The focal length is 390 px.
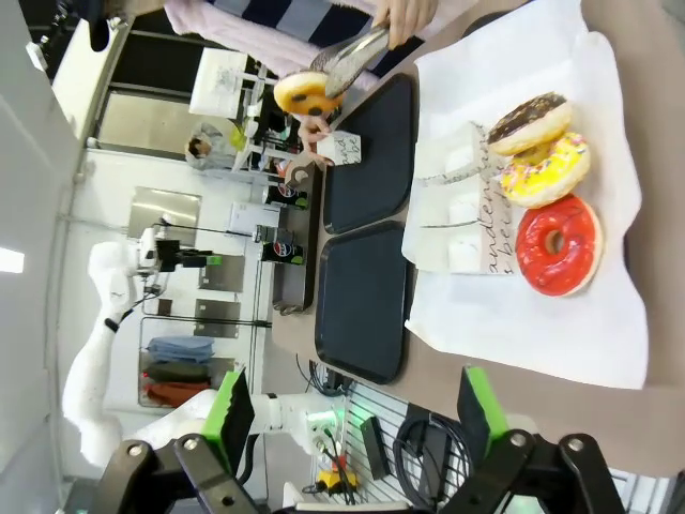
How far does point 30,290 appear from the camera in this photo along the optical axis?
7.248 feet

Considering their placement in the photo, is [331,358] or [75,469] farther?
[75,469]

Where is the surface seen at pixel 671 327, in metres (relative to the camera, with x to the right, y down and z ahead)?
(0.263, 0.045, 0.222)

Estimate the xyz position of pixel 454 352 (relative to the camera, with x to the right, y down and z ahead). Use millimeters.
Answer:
(132, 94, 418)

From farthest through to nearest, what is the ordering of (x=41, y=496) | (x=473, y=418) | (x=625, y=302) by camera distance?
(x=41, y=496)
(x=625, y=302)
(x=473, y=418)

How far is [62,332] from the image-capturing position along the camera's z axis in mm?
2743

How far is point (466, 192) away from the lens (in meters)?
0.39

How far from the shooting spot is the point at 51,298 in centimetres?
258.5

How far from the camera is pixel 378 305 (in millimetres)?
592

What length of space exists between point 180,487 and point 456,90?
490mm

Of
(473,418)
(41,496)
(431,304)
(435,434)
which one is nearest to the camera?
(473,418)

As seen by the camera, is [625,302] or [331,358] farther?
[331,358]

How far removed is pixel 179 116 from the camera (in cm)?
306.9

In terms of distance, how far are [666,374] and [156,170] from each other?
11.271 ft

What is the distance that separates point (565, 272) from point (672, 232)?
0.10 m

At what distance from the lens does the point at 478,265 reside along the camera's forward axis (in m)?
0.36

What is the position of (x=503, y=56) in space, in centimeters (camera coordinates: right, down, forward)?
(18.7, -23.8, 36.5)

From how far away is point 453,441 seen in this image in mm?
621

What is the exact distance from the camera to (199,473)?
8.0cm

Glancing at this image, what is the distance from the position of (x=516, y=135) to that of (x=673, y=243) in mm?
159

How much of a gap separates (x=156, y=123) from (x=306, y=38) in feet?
9.59

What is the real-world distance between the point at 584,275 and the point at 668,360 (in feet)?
0.34
